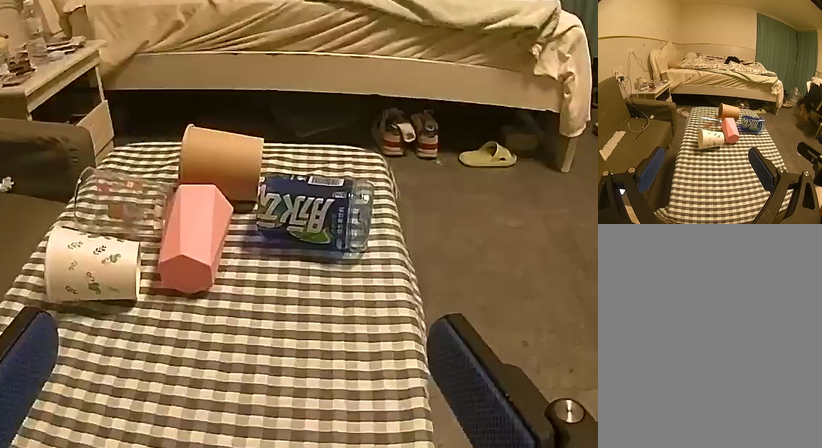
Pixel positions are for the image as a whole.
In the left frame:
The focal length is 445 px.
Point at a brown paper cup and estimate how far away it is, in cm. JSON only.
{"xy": [222, 154], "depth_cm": 47.7}
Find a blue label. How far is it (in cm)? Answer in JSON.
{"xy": [313, 219], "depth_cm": 41.3}
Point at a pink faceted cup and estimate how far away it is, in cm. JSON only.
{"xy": [194, 237], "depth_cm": 39.2}
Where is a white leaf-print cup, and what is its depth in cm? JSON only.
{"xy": [93, 274], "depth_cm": 35.9}
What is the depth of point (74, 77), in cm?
132.2
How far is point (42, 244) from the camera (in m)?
0.46
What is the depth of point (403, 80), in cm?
138.9
